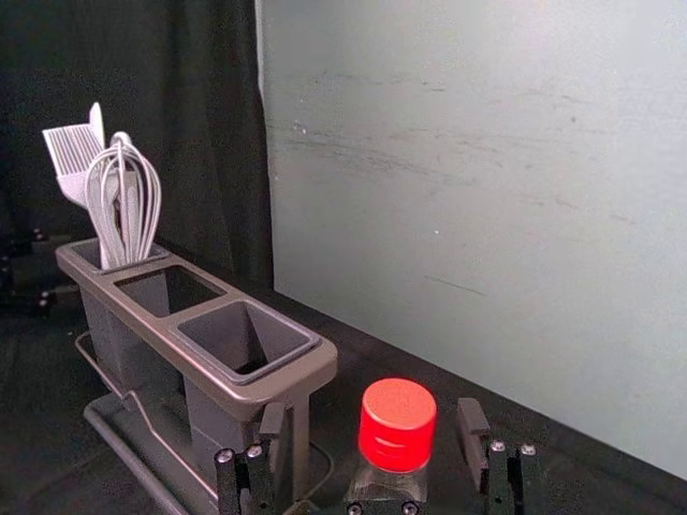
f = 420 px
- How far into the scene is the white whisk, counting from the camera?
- 270 mm
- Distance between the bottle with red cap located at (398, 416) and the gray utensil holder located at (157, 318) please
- 144 mm
